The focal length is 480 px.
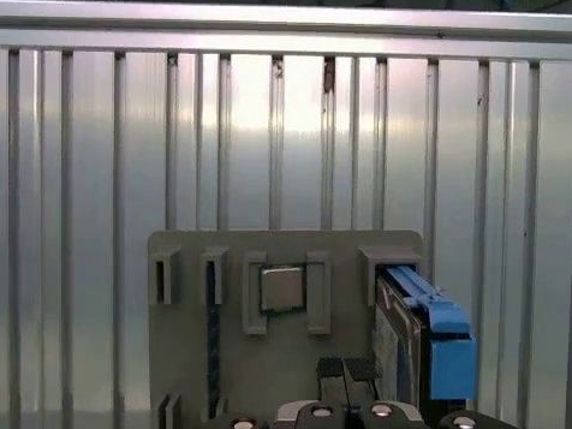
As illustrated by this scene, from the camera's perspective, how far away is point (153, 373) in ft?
1.23

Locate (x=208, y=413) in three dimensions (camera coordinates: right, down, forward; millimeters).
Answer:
(-55, 142, 349)

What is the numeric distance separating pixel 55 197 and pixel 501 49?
14.24 inches

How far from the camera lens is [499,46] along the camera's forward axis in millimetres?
354

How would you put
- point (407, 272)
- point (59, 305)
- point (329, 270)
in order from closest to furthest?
point (407, 272) < point (329, 270) < point (59, 305)

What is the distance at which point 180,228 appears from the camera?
372 mm

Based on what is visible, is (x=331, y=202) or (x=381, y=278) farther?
(x=331, y=202)

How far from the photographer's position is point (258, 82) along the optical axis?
36.3 centimetres

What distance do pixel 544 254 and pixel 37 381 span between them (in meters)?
0.41

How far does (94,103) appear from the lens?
368 millimetres

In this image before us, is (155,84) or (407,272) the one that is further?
(155,84)

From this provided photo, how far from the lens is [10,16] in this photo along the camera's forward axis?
14.31 inches

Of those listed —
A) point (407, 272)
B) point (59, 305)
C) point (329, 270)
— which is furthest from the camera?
point (59, 305)

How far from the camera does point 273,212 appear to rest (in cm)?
37.2

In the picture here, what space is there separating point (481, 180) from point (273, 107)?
0.568 ft

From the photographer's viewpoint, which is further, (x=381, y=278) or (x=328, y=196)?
(x=328, y=196)

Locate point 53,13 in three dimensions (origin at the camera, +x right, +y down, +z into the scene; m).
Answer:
(-0.176, -0.152, 0.362)

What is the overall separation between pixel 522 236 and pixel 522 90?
11.4 cm

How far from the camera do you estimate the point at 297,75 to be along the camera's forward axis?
14.24 inches

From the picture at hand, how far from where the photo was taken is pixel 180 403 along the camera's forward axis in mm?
373

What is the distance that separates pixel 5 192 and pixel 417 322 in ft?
1.05

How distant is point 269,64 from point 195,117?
0.07 meters

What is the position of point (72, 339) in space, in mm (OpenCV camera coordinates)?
(-165, 97, 382)
